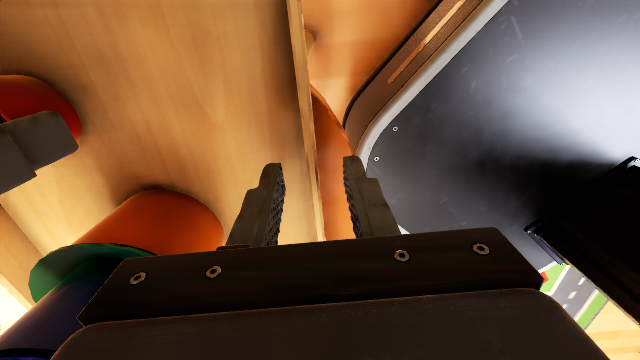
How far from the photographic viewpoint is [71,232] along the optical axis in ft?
0.68

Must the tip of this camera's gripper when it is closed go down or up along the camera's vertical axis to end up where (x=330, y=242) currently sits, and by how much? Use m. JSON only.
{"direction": "down", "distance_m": 0.022}

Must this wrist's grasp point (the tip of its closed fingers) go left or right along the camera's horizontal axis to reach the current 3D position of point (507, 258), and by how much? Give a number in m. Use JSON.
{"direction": "right", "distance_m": 0.051}

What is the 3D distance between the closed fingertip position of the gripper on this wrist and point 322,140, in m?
0.03

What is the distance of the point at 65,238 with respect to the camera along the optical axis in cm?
21.0

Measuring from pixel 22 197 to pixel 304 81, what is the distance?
8.84 inches

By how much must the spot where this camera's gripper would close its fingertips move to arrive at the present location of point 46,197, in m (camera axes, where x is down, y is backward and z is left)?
(0.017, -0.027, 0.194)

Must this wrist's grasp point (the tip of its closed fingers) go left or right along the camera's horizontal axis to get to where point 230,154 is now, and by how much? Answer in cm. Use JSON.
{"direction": "left", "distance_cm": 5.7}

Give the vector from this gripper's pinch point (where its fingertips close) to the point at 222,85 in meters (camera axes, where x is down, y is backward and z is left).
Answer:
(-0.053, 0.006, 0.054)

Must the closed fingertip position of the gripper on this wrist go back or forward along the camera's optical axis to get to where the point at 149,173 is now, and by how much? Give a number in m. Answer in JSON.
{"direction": "forward", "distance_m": 0.021}

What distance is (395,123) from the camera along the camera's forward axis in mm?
361

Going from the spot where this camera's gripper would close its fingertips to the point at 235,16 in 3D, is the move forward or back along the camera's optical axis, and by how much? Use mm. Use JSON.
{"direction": "back", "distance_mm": 23}

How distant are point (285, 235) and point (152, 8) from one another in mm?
167

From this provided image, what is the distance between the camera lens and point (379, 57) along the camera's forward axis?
55.0 cm

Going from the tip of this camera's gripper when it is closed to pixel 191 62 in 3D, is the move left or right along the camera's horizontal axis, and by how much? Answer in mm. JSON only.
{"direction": "left", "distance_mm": 70}

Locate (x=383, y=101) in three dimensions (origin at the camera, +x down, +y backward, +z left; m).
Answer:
(-0.114, -0.383, -0.092)

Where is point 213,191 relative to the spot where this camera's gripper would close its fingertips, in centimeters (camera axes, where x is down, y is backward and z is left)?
(1.2, -2.9, 7.4)

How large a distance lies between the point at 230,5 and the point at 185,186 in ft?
0.40

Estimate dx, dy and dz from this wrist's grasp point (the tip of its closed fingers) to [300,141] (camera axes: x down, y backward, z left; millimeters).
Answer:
(-22, -13, 9)

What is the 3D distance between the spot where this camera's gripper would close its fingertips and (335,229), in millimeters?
76
